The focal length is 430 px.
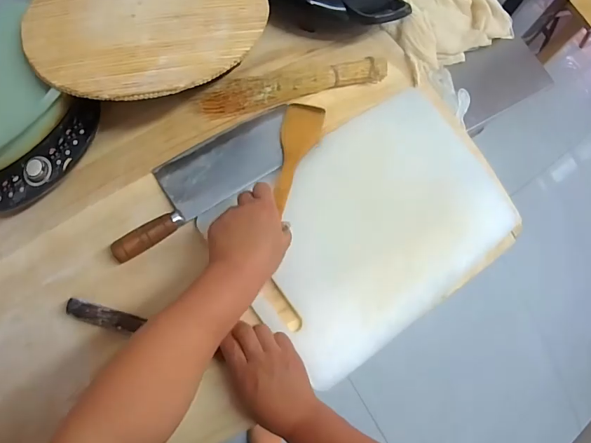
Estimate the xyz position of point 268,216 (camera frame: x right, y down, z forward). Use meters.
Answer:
(-0.031, -0.005, 0.483)

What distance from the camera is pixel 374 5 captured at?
0.659m

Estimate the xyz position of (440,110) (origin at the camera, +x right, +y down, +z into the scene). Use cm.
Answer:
(25.4, -19.5, 70.4)

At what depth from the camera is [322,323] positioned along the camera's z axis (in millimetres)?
560

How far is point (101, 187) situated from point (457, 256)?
0.527 m

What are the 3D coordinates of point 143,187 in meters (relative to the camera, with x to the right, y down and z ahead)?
(-0.213, -0.051, 0.579)

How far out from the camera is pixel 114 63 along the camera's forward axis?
49.4cm

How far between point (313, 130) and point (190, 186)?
0.198 m

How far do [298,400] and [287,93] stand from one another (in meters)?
0.438

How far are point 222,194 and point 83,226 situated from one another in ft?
0.663

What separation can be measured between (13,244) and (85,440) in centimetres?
39.6

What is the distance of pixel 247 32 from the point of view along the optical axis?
21.56 inches

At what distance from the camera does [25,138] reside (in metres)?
0.476

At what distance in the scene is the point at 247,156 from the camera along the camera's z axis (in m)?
0.613

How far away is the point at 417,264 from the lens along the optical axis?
0.588 metres

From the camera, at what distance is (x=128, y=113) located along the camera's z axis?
2.015ft

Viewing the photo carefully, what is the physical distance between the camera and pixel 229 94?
626 mm

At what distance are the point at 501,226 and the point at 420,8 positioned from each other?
452mm
